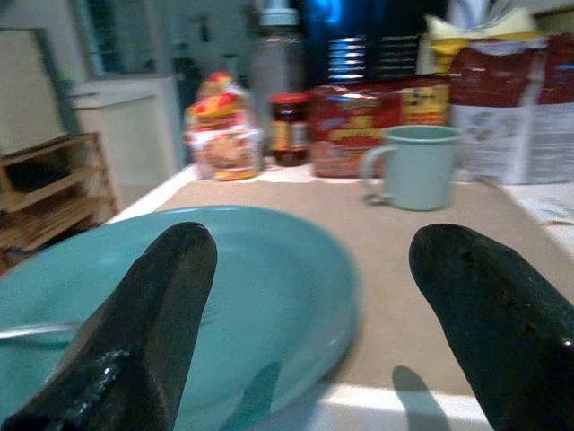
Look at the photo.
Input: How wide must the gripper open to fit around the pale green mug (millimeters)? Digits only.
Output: 96
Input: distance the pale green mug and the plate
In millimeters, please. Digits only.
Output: 212
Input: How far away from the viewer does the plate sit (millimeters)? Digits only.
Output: 258
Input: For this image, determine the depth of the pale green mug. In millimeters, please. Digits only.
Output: 377
